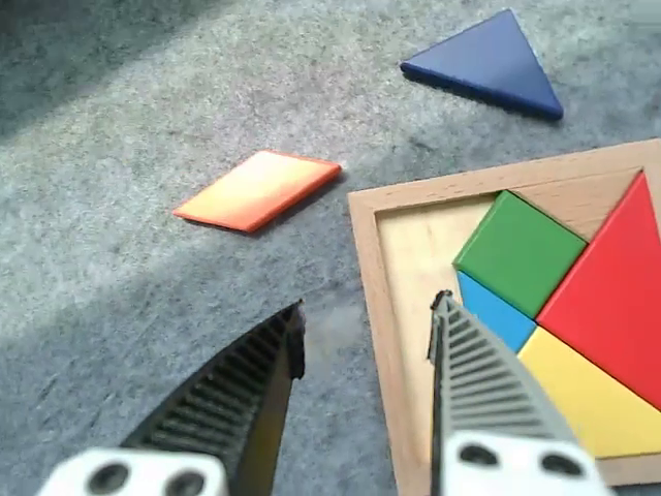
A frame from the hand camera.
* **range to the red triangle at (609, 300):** 170 mm.
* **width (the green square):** 36 mm.
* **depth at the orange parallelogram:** 193 mm.
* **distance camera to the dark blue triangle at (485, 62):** 183 mm.
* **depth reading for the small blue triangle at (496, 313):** 176 mm.
